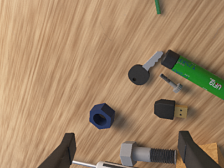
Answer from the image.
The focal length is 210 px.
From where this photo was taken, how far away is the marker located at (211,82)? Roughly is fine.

Looks like 17 cm.

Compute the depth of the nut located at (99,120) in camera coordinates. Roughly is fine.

I'd say 24 cm.

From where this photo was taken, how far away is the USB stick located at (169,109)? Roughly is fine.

I'd estimate 20 cm.

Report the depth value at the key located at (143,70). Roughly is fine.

Somewhere near 20 cm.

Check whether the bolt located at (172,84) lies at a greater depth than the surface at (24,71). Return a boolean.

False

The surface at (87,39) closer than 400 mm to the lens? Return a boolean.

True

